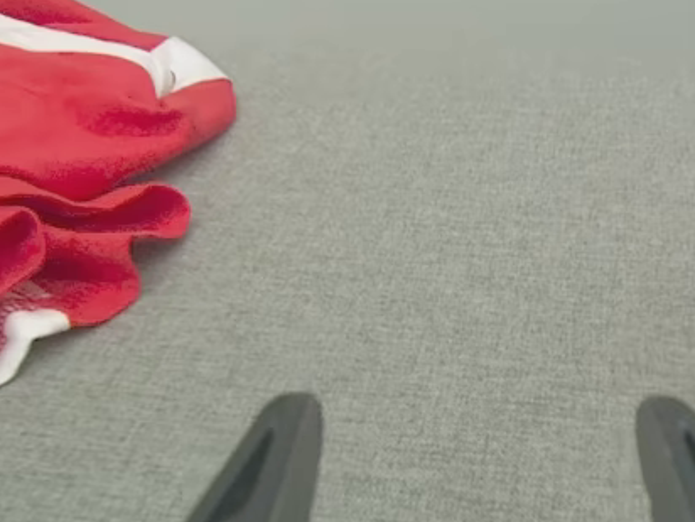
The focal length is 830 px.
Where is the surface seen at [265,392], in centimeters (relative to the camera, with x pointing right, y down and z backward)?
(-1.9, 3.2, -20.7)

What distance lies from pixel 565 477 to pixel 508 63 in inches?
9.64

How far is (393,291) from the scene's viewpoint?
0.23 meters

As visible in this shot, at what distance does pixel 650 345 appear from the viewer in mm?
198

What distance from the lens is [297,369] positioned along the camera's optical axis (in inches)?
8.31

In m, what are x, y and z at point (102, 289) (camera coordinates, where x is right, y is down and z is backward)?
(-0.067, 0.009, -0.248)

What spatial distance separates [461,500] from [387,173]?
143 mm

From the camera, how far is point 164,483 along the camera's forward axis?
18.9 cm

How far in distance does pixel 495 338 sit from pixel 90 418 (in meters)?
0.10

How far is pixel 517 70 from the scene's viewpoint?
0.37m

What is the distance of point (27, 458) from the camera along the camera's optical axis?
20.3cm

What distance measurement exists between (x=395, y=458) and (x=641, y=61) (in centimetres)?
25.9

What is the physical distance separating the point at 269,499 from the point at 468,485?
0.09m

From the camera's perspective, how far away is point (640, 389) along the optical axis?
0.612 ft

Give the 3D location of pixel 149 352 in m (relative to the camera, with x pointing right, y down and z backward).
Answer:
(-0.050, 0.024, -0.226)

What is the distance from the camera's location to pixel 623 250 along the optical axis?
0.761ft

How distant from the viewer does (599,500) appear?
163 mm

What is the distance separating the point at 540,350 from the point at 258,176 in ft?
0.43
